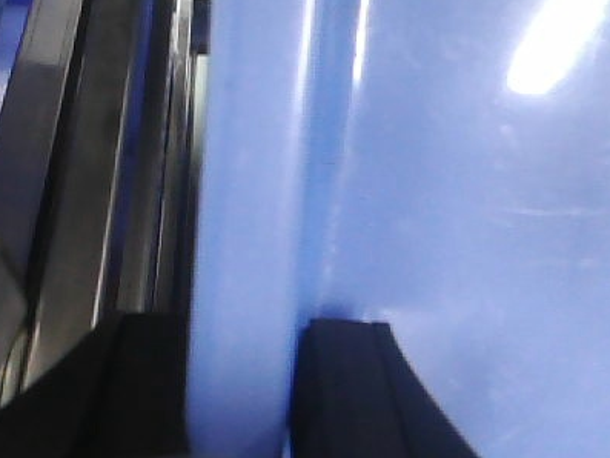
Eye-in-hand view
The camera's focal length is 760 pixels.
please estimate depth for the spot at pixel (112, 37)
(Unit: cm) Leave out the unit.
37.4
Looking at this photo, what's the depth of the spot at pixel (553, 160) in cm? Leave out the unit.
14.8
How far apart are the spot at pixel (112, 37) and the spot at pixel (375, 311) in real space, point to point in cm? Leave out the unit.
27.2
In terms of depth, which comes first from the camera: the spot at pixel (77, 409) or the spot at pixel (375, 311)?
spot at pixel (77, 409)
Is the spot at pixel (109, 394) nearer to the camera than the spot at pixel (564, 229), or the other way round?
spot at pixel (109, 394)
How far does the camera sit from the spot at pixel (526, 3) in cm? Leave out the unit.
13.9
